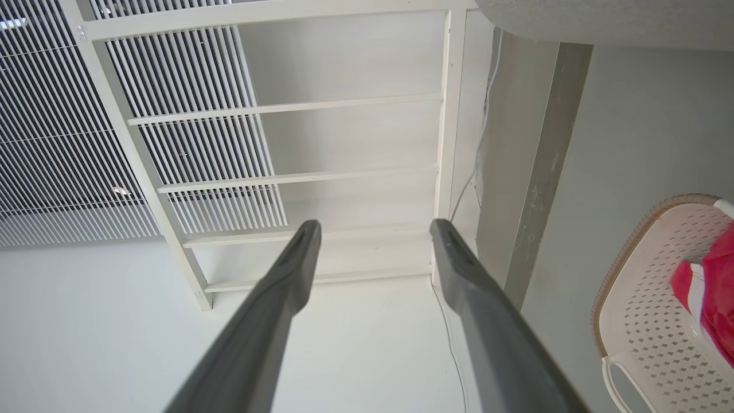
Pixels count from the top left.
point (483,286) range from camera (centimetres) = 7.7
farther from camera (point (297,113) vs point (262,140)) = point (297,113)
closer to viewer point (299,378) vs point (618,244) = point (618,244)
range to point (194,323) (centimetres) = 98.9
